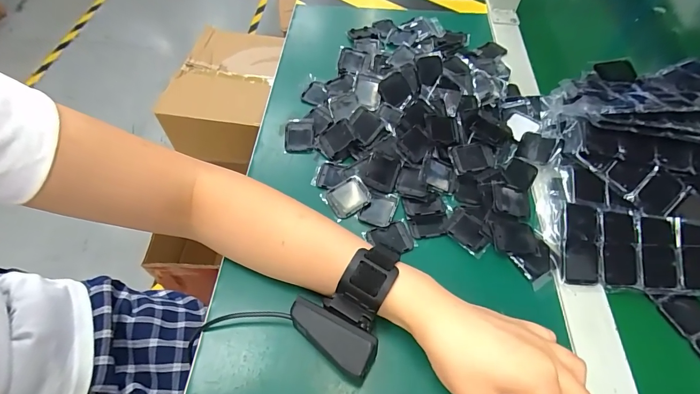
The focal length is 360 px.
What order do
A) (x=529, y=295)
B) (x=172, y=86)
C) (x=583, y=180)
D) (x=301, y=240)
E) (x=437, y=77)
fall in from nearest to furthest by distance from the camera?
1. (x=301, y=240)
2. (x=529, y=295)
3. (x=583, y=180)
4. (x=437, y=77)
5. (x=172, y=86)

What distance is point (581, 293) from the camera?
31.3 centimetres

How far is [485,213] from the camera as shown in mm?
343

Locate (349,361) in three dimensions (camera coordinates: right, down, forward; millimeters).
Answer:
(-1, 115, 249)

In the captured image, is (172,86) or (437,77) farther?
(172,86)

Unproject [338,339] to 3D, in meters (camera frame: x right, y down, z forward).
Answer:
(-0.008, 0.102, 0.256)

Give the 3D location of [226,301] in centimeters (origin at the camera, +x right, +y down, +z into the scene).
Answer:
(-10.5, 8.9, 30.4)

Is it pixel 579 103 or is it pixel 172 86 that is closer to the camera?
pixel 579 103

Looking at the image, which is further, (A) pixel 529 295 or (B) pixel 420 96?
(B) pixel 420 96

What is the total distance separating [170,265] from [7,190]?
0.568 m

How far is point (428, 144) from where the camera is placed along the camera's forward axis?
0.381 meters

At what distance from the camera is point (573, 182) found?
363 mm

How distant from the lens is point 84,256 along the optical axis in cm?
69.0

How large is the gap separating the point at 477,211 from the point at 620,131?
16.0 centimetres

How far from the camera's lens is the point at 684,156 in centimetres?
34.2

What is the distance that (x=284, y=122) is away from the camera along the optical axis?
0.417 m

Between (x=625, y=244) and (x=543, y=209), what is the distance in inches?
2.80

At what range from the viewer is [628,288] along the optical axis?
31.7 cm

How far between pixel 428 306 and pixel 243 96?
103.2cm

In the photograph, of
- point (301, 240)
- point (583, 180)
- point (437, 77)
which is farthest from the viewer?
point (437, 77)

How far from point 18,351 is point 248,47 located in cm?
110.5

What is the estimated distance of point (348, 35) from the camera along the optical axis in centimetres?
51.3

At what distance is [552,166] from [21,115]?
0.433m
